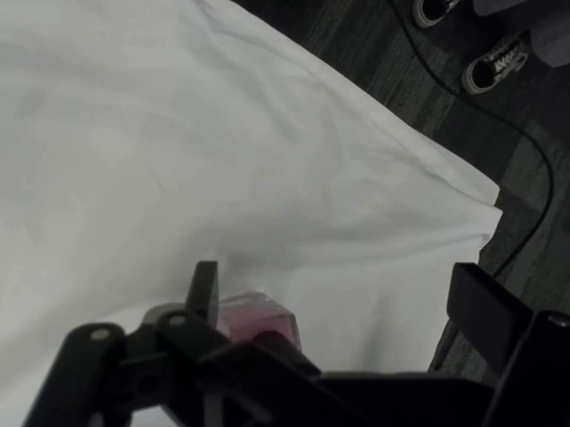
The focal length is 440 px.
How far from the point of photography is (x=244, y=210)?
0.20 m

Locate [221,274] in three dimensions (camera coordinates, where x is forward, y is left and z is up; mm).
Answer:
(202, 30, -28)

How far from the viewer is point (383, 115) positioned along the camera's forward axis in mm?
221

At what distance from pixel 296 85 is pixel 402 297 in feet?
0.40

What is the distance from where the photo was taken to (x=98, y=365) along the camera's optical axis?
0.09m

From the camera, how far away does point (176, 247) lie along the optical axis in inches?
7.74

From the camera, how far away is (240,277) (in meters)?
0.20

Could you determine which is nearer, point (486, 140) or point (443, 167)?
point (443, 167)

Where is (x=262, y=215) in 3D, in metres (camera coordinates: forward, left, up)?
(0.207, 0.011, -0.001)

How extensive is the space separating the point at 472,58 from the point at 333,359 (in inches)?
50.36

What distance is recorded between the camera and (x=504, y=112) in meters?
1.32

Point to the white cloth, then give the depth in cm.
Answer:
(49, 178), 18.0 cm

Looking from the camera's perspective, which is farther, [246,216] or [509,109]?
[509,109]

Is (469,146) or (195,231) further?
(469,146)

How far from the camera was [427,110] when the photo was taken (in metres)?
1.25

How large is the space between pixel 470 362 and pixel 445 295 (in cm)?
113.6

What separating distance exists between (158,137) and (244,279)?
77 millimetres

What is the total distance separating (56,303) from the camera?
0.18 metres
